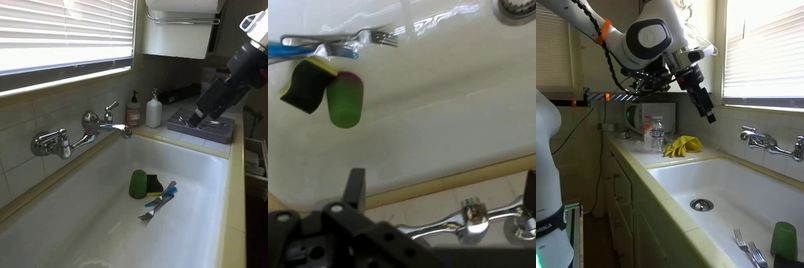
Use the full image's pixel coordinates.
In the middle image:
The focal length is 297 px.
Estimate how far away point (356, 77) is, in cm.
60.5
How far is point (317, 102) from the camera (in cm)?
62.5
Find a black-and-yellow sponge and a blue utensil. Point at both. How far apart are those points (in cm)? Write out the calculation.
Black-and-yellow sponge: at (308, 87), depth ~ 59.7 cm
Blue utensil: at (286, 49), depth ~ 54.3 cm
Gap in the image plane ~ 6.2 cm
Depth gap = 59.7 - 54.3 = 5.4 cm
Distance = sqrt(gap in the image plane**2 + depth gap**2) = sqrt(6.2**2 + 5.4**2) = 8.2 cm
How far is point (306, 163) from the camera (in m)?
0.70
